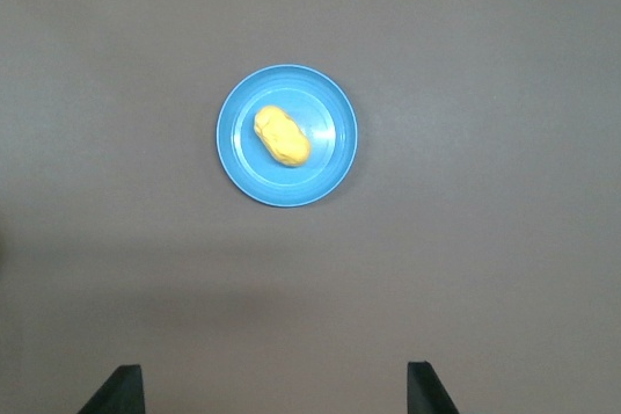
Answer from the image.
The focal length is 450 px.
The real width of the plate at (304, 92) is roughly 7.7 in.
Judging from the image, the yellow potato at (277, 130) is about 3.6 in long.
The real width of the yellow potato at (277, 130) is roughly 2.0 in.
